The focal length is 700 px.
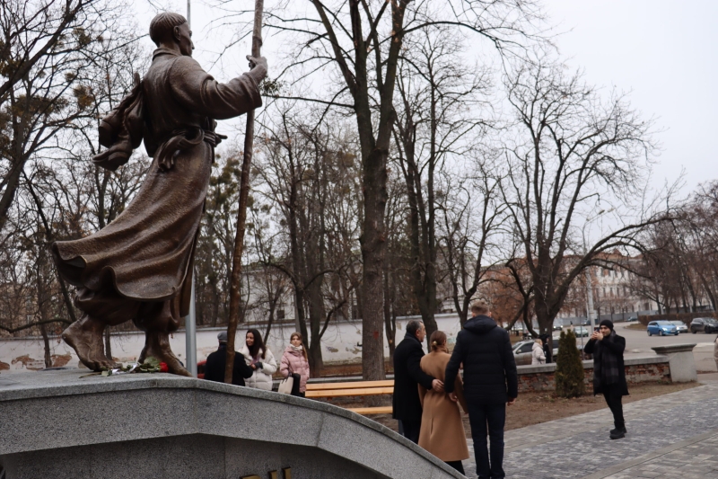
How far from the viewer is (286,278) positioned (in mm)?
31547

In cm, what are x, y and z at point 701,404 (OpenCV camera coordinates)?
(679, 327, 1398)

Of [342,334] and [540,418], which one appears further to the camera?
[342,334]

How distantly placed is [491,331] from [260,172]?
75.2 feet

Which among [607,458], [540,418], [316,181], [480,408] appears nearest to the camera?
[480,408]

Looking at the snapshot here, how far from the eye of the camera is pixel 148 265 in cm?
404

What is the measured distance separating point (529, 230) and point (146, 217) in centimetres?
2464

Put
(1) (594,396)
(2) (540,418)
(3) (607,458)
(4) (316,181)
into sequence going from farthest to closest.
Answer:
(4) (316,181) → (1) (594,396) → (2) (540,418) → (3) (607,458)

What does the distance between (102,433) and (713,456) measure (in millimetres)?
7804

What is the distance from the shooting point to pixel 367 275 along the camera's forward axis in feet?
46.6

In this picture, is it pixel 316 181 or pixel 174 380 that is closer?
pixel 174 380

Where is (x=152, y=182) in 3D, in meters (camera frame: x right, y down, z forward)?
(-1.27, -0.35, 4.32)

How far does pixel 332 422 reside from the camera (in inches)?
157

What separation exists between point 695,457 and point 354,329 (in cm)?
2900

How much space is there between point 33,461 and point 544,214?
1041 inches

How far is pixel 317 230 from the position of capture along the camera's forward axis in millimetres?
30312

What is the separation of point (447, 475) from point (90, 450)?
2419 mm

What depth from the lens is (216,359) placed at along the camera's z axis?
8.32 m

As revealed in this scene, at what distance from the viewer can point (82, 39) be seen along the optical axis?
600 inches

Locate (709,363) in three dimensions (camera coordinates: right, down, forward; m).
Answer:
(13.84, 4.89, 27.84)

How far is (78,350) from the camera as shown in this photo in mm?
3867

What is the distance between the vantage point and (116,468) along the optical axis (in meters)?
3.32

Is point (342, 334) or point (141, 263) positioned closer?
point (141, 263)
